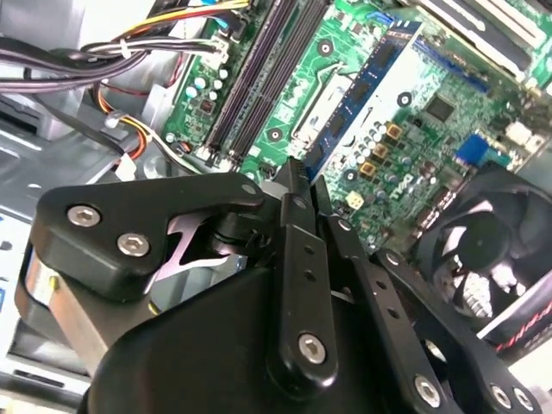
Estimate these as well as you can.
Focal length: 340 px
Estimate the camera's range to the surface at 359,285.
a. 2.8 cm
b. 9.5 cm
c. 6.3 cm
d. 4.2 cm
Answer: b.
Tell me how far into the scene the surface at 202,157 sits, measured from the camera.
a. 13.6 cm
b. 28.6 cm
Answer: b.
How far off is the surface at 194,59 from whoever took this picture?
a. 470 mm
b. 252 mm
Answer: b.
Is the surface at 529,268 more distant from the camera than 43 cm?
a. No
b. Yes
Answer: a.
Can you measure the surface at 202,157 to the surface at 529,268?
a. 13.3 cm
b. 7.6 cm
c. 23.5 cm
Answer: c.
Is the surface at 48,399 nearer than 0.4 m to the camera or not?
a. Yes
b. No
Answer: a.
